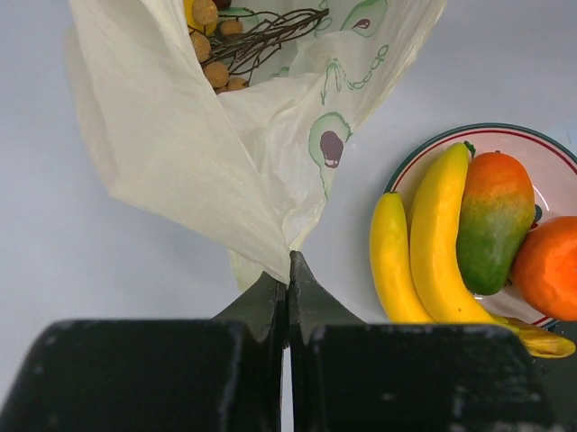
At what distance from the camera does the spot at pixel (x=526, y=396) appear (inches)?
Somewhere near 1.2 inches.
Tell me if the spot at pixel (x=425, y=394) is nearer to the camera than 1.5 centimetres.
No
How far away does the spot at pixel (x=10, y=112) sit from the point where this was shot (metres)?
Roughly 0.393 metres from the viewpoint.
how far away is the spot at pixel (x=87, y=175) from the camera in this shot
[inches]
Estimated at 15.1 inches.
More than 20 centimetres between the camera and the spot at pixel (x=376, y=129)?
Yes
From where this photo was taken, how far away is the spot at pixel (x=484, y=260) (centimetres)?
Estimated at 28.5 centimetres.
